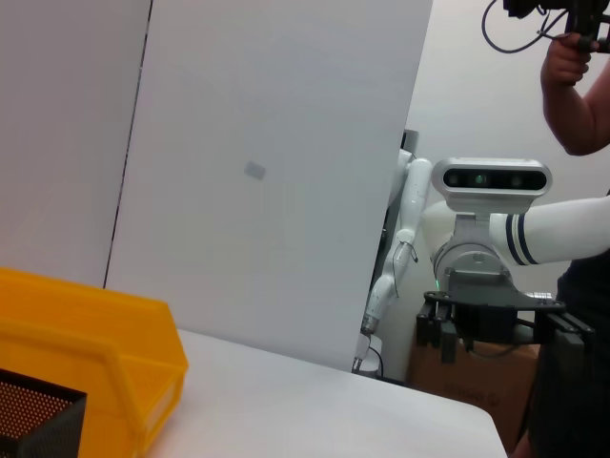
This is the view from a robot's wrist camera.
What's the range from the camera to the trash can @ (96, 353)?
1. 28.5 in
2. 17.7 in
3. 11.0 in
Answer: 2
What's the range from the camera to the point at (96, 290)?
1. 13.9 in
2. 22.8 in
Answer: 2
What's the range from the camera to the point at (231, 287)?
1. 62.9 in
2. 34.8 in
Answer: 2
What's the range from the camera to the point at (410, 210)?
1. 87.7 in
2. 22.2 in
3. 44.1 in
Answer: 1
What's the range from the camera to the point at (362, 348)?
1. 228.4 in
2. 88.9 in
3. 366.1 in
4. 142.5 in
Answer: 2
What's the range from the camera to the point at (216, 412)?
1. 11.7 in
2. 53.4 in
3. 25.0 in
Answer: 3
